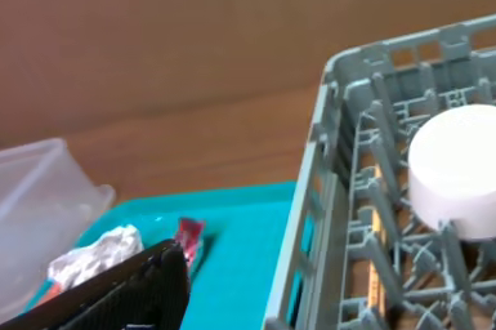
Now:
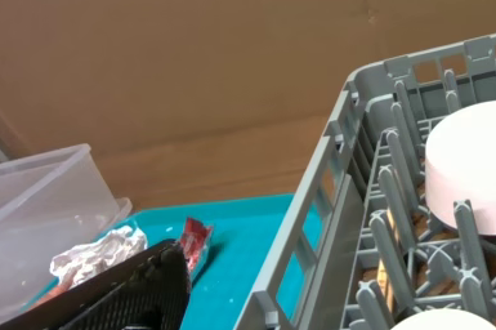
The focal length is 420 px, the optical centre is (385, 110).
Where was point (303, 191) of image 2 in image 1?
[298, 205]
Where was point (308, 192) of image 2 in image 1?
[303, 206]
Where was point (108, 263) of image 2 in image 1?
[107, 264]
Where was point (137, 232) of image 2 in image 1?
[129, 229]
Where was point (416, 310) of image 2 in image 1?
[406, 305]
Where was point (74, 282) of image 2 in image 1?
[73, 284]
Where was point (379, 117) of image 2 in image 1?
[357, 102]
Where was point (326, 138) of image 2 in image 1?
[312, 145]
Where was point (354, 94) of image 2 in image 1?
[333, 84]
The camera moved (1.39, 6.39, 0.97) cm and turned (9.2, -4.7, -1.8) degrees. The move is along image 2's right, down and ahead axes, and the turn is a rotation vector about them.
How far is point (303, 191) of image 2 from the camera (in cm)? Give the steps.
Match in image 1: (298, 205)
Lens distortion: small
With the camera's turn undone = (298, 205) rotated by (-9.2, 4.7, 1.8) degrees = (326, 275)
Shift in y = 275 - 191 = 84 px
Pixels from centre = 275 - 110 = 165 px
Depth = (focal length * move down - pixels from centre * move ahead) / shift = (420 * 6.39 - 165 * 0.97) / 84 = (2683.8 - 160.05) / 84 = 2523.75 / 84 = 30.0 cm
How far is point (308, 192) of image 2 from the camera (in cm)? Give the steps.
Match in image 1: (303, 206)
Lens distortion: small
With the camera's turn undone = (303, 206) rotated by (-9.2, 4.7, 1.8) degrees = (331, 276)
Shift in y = 276 - 192 = 84 px
Pixels from centre = 276 - 110 = 166 px
Depth = (focal length * move down - pixels from centre * move ahead) / shift = (420 * 6.39 - 166 * 0.97) / 84 = (2683.8 - 161.02) / 84 = 2522.78 / 84 = 30.0 cm
